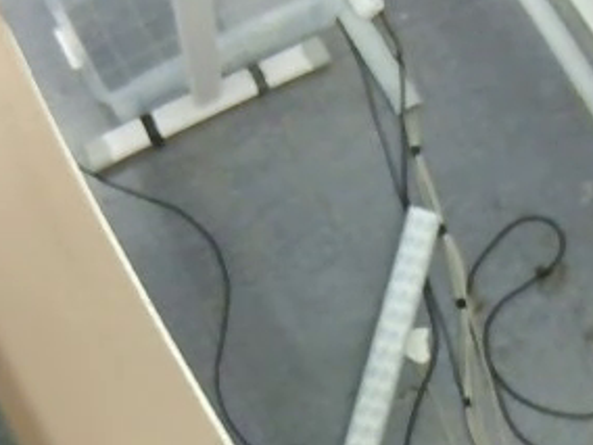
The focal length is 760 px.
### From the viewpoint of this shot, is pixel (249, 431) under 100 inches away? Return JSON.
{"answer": true}

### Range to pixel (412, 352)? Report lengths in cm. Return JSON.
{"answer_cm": 135.4}

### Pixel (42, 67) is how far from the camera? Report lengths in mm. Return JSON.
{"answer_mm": 1500}

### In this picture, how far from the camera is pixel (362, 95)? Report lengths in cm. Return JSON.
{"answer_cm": 148.9}

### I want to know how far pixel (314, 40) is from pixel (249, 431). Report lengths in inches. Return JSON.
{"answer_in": 30.2}

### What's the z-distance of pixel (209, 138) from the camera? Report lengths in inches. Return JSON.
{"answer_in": 57.4}

